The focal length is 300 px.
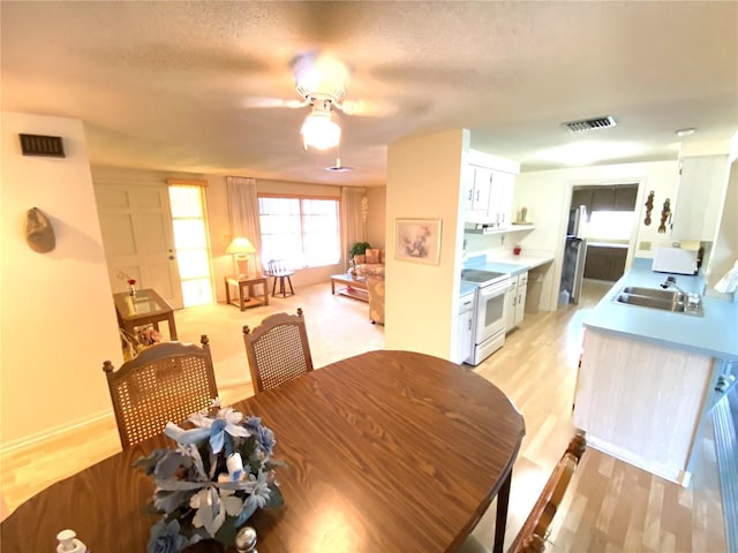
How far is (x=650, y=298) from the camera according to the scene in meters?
2.61

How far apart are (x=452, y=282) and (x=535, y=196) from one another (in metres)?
3.15

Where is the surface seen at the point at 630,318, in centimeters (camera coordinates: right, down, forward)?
(178, 29, 205)

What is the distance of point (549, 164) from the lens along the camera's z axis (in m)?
4.10

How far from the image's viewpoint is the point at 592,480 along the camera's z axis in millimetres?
1833

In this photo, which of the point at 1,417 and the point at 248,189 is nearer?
the point at 1,417

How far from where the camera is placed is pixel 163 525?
687 millimetres

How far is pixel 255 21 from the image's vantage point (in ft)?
3.34

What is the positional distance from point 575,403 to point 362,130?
8.49 feet

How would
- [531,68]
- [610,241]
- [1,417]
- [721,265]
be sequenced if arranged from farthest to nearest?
[610,241] > [721,265] > [1,417] > [531,68]

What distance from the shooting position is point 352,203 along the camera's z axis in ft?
24.0

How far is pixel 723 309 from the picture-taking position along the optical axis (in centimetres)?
220

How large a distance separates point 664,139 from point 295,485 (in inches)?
155

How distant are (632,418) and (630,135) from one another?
7.53 ft

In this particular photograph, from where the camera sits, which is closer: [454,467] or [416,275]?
[454,467]

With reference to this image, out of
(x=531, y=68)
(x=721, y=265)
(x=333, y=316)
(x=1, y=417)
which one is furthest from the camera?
(x=333, y=316)

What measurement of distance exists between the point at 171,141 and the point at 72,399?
7.40 feet

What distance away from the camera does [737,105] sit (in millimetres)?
1866

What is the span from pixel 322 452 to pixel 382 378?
0.52m

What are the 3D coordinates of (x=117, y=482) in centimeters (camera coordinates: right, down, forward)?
(-77, 63, 92)

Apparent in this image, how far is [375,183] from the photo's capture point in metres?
7.04

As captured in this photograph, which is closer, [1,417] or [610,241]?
[1,417]

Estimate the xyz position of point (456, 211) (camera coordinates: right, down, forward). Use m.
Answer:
(0.73, -0.54, 2.52)
